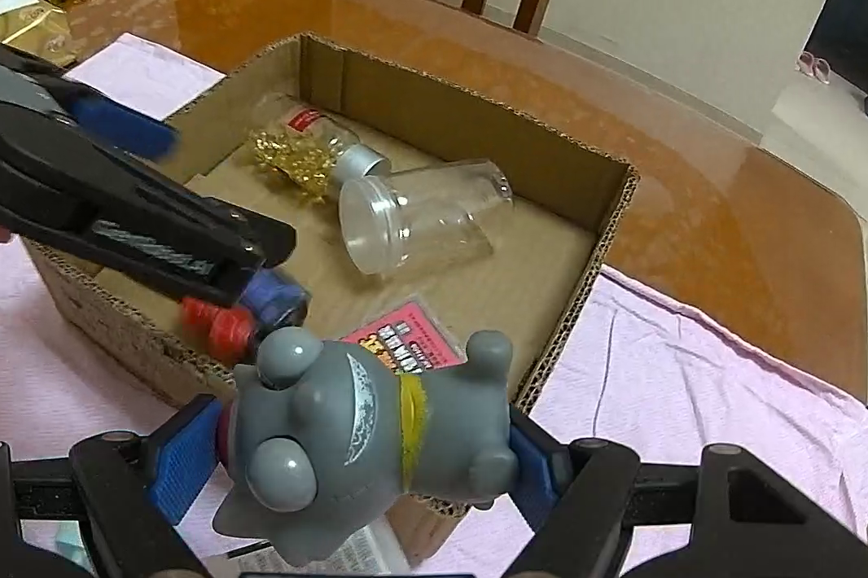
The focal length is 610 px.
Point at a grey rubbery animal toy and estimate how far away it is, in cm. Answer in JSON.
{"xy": [330, 433], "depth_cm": 10.9}
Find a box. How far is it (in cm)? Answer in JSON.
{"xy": [529, 290], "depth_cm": 35.0}
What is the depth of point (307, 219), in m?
0.373
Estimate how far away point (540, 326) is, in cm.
33.2
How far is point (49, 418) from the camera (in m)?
0.291
